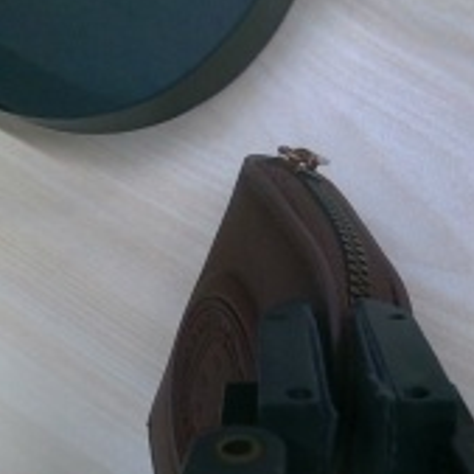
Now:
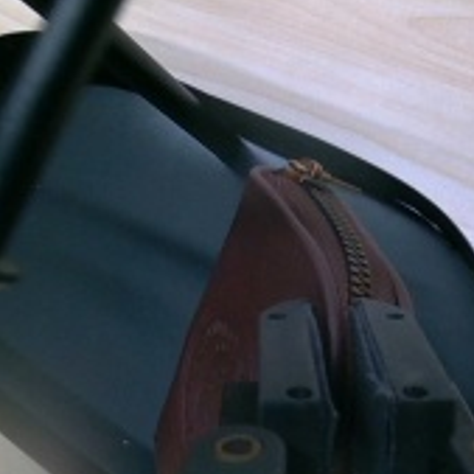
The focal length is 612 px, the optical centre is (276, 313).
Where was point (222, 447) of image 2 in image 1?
on the gripper
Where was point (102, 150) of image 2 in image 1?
out of view
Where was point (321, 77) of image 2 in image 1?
out of view
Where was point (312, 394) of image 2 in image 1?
on the gripper
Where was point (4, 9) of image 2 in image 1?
out of view
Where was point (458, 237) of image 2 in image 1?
out of view
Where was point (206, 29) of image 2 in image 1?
out of view
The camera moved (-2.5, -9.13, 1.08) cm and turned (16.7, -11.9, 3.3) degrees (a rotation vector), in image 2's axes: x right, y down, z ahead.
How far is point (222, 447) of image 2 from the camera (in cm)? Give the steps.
In image 1: it moves with the camera, so can't triangulate
Estimated depth: about 7.5 cm
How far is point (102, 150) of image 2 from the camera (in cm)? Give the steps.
In image 1: out of view, so can't triangulate
Estimated depth: about 27.8 cm
